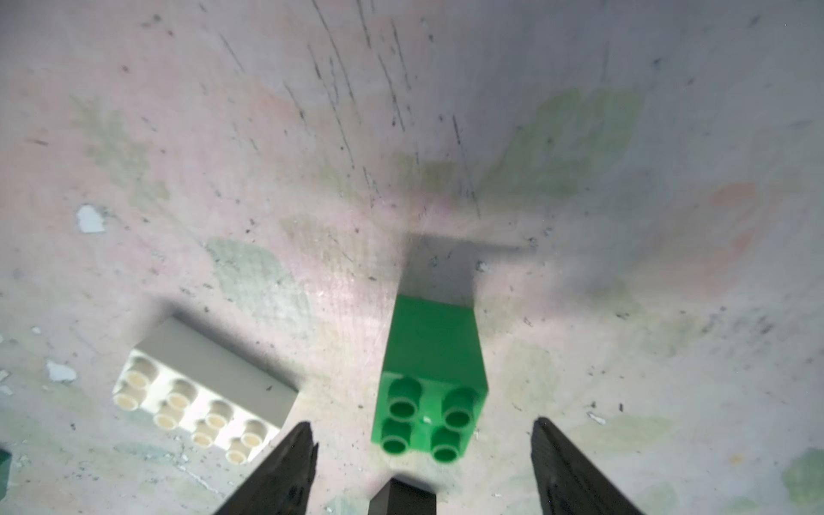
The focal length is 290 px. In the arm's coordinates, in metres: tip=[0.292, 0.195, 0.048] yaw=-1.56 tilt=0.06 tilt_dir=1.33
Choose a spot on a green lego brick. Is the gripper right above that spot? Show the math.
Green lego brick: at (433, 389)
Where the gripper would land: (418, 431)
Error right in the picture: about 0.004 m
Error up in the picture: about 0.020 m
Picture right, in the arm's axes = (cos(yaw), sin(yaw)) = (cos(-1.56), sin(-1.56)) = (0.011, -1.000)
Picture up, in the arm's axes = (-sin(yaw), cos(yaw)) = (1.000, 0.011)
Move = error right * picture right + error up * picture up = 0.004 * (0.011, -1.000) + 0.020 * (1.000, 0.011) = (0.020, -0.004) m
Goal = tip + move = (0.292, 0.195) + (0.020, -0.004) = (0.312, 0.191) m
Distance to move = sqrt(0.020^2 + (-0.004)^2) = 0.02040 m
Lined up (within 0.02 m)? 0.02040 >= 0.02, so no
